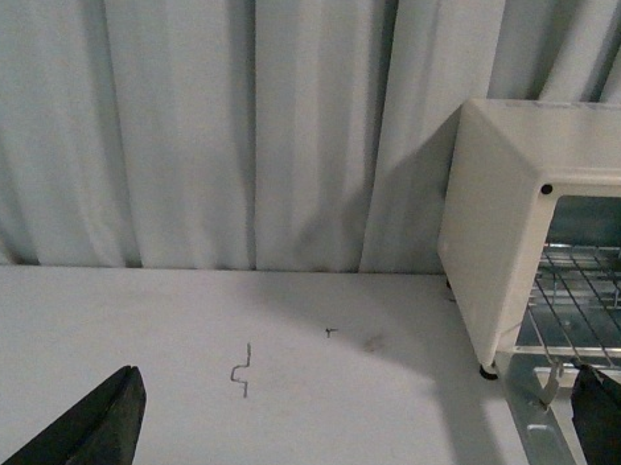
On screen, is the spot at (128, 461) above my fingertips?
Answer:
no
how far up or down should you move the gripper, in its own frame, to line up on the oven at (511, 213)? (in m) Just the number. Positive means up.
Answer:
-0.095
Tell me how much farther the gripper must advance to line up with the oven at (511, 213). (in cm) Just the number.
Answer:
27.6
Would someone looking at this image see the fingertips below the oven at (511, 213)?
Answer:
yes
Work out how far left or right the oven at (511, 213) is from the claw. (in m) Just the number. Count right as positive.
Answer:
+0.149
